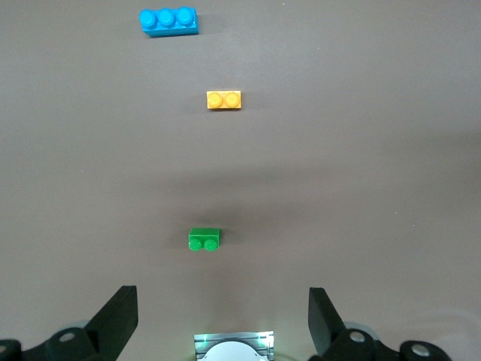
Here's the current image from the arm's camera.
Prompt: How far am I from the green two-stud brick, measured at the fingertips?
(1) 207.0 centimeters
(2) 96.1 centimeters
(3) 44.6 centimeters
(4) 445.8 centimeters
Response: (3)

